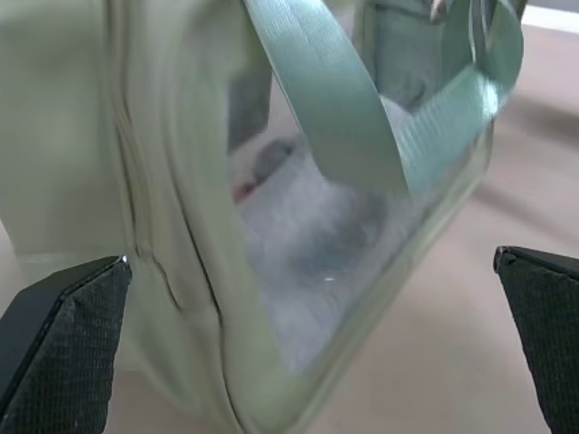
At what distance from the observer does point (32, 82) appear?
0.129m

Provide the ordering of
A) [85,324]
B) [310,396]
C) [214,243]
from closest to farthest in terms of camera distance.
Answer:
1. [85,324]
2. [214,243]
3. [310,396]

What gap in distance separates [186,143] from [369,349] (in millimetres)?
136

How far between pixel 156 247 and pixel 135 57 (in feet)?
0.152

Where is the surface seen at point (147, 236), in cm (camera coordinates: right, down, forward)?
(-3.6, 0.5, 13.3)

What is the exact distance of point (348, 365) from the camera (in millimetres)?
217

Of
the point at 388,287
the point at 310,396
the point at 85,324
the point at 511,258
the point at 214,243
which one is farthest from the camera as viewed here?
the point at 388,287

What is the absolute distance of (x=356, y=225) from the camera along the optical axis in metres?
0.278

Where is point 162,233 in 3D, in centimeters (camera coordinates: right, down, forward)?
(-3.2, 0.4, 13.3)

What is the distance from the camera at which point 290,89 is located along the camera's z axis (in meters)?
0.147

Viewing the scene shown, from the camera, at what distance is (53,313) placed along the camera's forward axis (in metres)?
0.071

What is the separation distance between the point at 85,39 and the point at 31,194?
1.77 inches

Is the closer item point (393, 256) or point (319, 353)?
point (319, 353)

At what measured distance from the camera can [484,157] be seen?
0.347m

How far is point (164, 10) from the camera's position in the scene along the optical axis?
12.0 cm

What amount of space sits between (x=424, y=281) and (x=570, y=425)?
0.181 metres

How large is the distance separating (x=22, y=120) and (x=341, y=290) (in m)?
0.157

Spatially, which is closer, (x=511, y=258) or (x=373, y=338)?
(x=511, y=258)

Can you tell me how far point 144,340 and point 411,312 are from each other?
129 millimetres

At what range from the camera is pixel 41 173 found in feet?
0.451

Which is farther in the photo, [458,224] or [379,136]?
[458,224]

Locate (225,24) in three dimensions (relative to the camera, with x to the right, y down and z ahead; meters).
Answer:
(-0.015, -0.046, 0.129)

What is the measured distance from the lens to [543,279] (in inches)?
3.51
